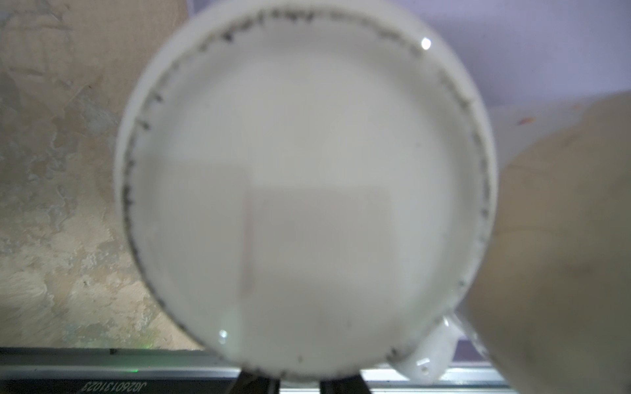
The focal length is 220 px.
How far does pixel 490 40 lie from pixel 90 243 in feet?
0.813

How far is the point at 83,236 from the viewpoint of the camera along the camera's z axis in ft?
0.451

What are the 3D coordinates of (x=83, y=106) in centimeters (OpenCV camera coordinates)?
(-12.0, -4.3, 12.1)

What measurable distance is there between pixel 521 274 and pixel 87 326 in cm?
23.3

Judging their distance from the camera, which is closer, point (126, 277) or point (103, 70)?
point (103, 70)

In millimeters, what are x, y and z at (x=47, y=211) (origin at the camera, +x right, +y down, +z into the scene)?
(-155, 12, 134)

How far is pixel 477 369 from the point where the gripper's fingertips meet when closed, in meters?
0.160

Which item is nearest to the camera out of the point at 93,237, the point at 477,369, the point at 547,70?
the point at 547,70

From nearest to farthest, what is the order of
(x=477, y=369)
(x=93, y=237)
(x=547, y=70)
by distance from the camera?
(x=547, y=70) → (x=93, y=237) → (x=477, y=369)

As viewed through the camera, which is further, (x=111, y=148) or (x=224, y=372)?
(x=224, y=372)

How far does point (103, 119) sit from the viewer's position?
0.122 metres

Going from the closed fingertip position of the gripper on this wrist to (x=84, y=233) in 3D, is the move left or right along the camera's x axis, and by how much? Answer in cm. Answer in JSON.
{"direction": "left", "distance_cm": 13.4}

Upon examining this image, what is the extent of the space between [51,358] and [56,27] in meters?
0.207

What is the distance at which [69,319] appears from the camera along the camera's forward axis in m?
0.151

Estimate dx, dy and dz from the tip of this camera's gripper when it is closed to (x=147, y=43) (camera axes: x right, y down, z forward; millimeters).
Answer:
(-79, -121, 19)

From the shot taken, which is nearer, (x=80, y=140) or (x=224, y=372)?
(x=80, y=140)

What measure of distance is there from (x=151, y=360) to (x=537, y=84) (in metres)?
0.288

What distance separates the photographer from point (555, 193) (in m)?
0.047

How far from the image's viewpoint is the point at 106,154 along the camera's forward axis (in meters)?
0.126

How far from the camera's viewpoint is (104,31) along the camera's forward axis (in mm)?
112

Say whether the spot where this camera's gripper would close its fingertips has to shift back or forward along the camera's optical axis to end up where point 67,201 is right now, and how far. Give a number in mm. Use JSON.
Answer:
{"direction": "forward", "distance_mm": 38}

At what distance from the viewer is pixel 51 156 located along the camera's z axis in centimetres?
12.7

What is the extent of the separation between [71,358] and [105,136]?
0.160 m

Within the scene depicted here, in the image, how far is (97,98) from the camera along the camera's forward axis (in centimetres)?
12.0

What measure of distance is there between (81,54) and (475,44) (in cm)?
20.0

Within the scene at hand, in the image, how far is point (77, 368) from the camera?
0.164 meters

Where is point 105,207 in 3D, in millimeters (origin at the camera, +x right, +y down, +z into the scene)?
(-119, 10, 133)
